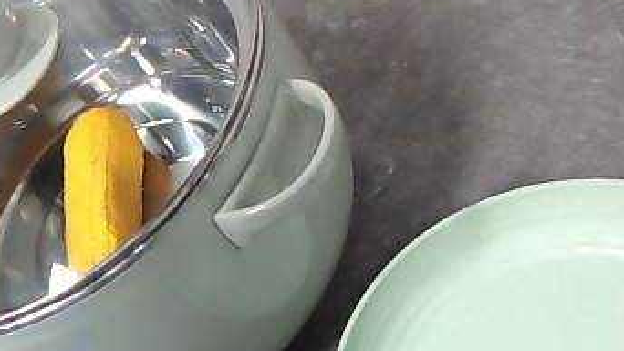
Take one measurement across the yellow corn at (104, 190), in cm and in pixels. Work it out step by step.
Real size ≈ 4.0 cm
Edges: (64, 190), (141, 190)
Size in the image = 141 - 64 = 77 px
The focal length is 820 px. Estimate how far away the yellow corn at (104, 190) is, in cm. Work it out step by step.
Depth = focal length · real size / size in the image = 820 · 4.0 / 77 = 42.6 cm
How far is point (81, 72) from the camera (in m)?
0.49
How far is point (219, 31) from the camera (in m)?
0.43
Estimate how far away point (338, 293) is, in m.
0.43
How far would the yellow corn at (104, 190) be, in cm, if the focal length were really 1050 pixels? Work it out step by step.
Depth = focal length · real size / size in the image = 1050 · 4.0 / 77 = 54.5 cm
